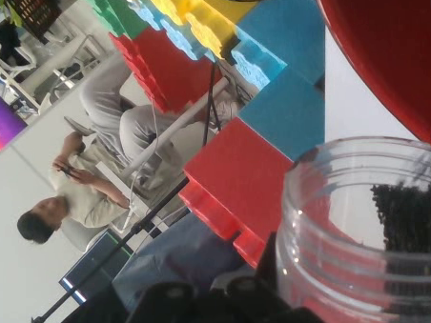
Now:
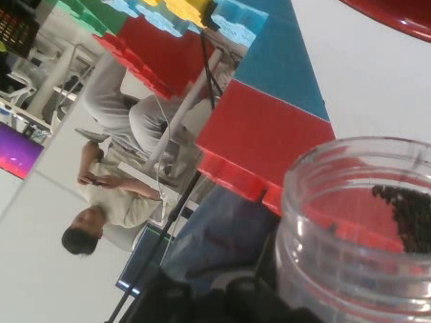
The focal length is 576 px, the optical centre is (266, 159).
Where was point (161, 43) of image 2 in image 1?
[173, 59]
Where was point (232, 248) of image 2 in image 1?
[190, 280]
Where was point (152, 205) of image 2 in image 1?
[117, 211]
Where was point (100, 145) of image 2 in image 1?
[84, 138]
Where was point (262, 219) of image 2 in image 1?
[227, 259]
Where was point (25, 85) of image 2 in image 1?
[29, 62]
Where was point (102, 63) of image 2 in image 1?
[109, 61]
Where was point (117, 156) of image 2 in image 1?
[97, 154]
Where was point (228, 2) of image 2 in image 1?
[251, 42]
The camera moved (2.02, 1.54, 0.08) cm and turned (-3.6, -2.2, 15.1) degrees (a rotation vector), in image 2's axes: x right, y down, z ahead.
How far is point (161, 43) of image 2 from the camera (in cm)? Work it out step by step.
Same point in image 1: (173, 59)
Lens distortion: small
With the camera's turn undone = (173, 59) rotated by (3.6, 2.2, -15.1) degrees = (167, 48)
Disparity in x = 167 − 161 = 6 px, too small to triangulate
Depth by eye ≈ 220.7 cm
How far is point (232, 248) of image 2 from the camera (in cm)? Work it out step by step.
Same point in image 1: (190, 280)
Lens distortion: small
With the camera's turn undone = (190, 280) rotated by (3.6, 2.2, -15.1) degrees = (242, 255)
Disparity in x = 242 − 232 = 10 px
Pixels from centre = 242 − 266 = -24 px
Depth = (focal length × move right − pixels from centre × move ahead) ÷ disparity = (576 × 2.02 − (-24) × 0.08) ÷ 10 = (1163.52 − (-1.92)) ÷ 10 = 1165.44 ÷ 10 = 116.5 cm
